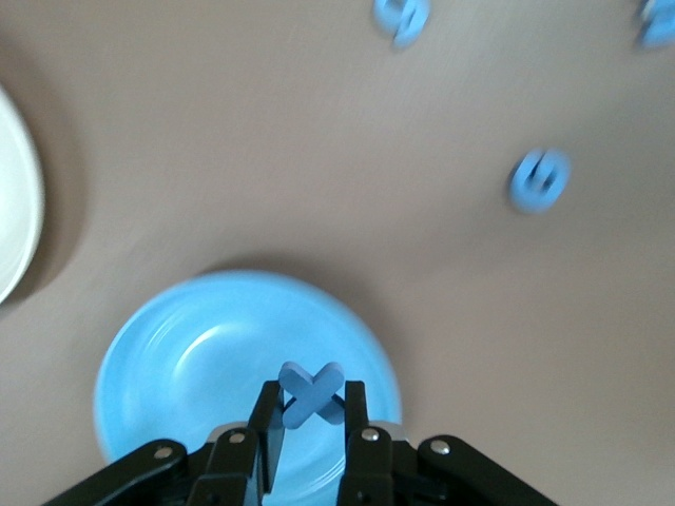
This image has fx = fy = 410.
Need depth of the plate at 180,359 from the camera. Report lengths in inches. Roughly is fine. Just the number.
11
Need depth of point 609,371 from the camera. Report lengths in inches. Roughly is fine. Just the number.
11
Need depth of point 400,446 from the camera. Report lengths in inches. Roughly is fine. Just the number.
5
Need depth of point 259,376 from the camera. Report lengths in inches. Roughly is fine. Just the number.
11
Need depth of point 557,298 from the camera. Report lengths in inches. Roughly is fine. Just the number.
11
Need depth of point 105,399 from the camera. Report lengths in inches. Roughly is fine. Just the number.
11
